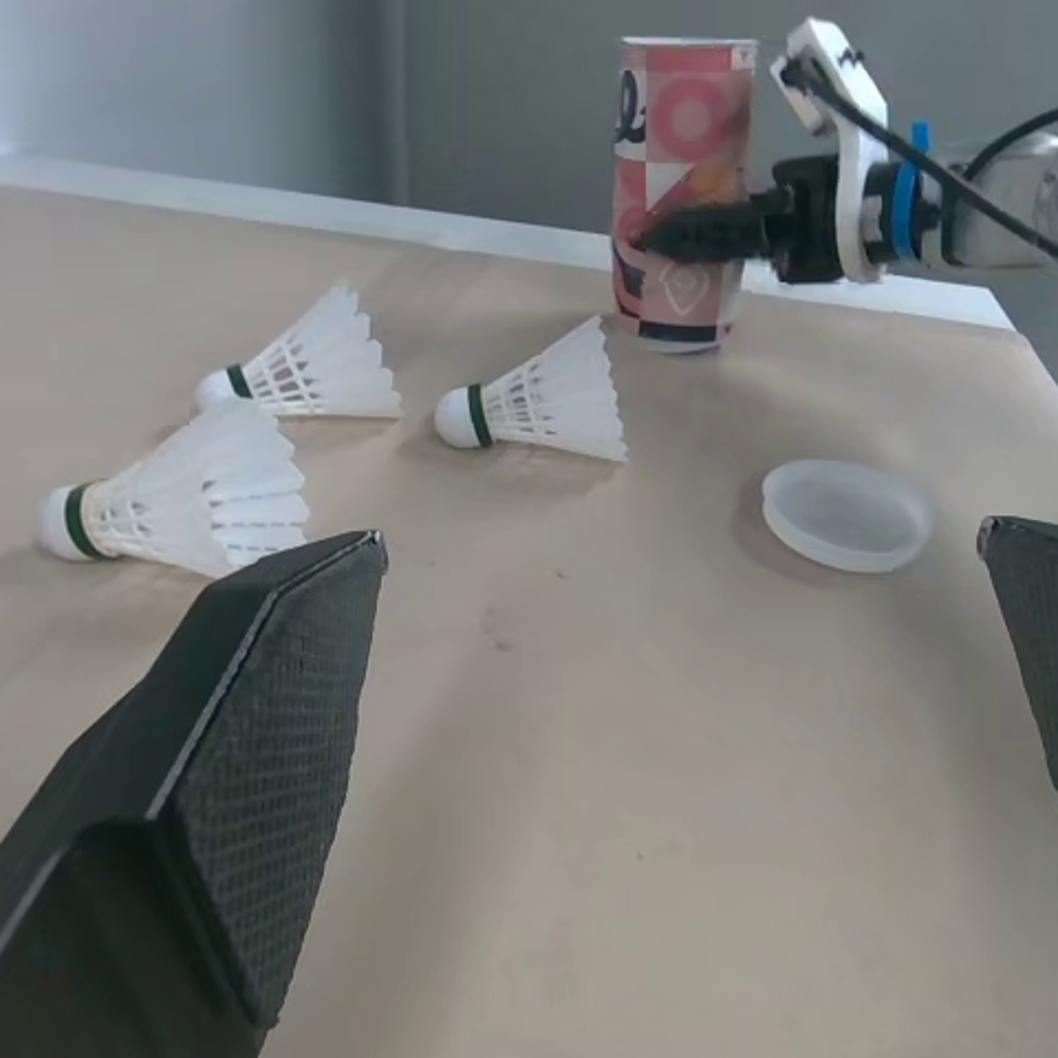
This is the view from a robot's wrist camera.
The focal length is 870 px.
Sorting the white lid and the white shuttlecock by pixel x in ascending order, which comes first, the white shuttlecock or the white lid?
the white shuttlecock
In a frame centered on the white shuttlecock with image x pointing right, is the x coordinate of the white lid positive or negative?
positive
